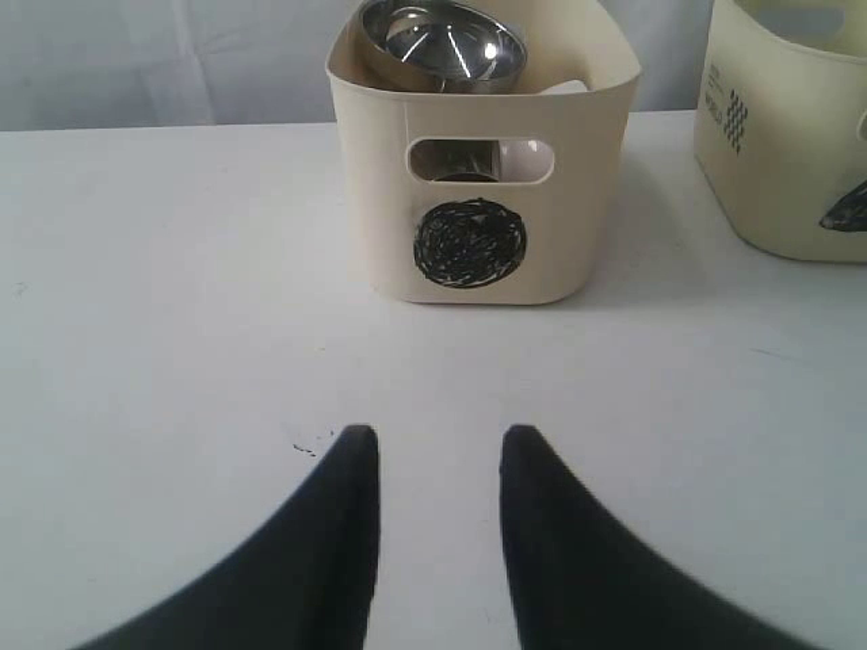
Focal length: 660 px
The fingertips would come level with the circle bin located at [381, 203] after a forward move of 26.3 cm.
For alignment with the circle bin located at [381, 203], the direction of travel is left.
